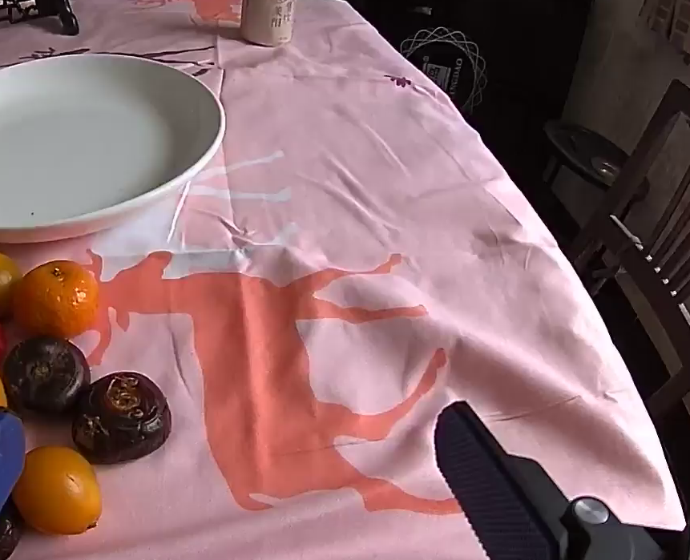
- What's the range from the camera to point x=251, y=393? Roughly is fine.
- About 23cm
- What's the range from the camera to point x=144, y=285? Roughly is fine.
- About 26cm
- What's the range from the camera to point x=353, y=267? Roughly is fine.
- About 30cm
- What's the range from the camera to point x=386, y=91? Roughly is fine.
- About 49cm
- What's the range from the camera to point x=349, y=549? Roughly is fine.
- About 18cm
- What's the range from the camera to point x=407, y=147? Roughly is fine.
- About 41cm
